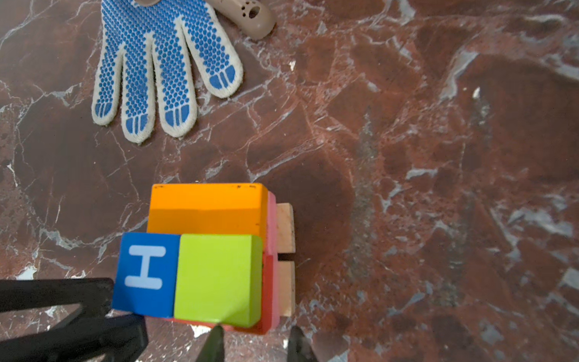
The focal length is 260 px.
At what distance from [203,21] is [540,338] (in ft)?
0.818

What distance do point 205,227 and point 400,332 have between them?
10.6 cm

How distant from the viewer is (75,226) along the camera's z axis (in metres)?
0.176

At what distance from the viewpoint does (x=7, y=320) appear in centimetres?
16.7

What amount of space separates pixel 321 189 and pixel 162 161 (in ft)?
0.373

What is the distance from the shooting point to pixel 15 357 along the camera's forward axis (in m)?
0.060

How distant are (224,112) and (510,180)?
16.1 cm

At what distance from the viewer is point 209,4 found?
0.195 m

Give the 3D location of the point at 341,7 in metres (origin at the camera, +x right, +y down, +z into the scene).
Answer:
(0.032, -0.106, 0.179)

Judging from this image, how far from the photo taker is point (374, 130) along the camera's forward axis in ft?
0.515

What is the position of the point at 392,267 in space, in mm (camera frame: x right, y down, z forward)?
(51, 42, 139)

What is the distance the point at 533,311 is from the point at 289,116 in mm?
146

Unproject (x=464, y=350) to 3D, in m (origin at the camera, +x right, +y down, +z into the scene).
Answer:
(0.078, 0.072, 0.127)

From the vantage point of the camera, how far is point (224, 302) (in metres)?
0.089

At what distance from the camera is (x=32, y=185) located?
7.56 inches

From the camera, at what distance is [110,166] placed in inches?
7.18

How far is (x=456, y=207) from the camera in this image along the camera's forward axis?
0.142 meters

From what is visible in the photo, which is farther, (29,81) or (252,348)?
(29,81)

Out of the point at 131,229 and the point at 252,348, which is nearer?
the point at 252,348

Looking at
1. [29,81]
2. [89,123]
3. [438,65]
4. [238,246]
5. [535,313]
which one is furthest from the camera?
[29,81]

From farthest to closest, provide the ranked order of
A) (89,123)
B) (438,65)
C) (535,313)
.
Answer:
(89,123) > (438,65) > (535,313)

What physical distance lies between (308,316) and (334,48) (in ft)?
0.498
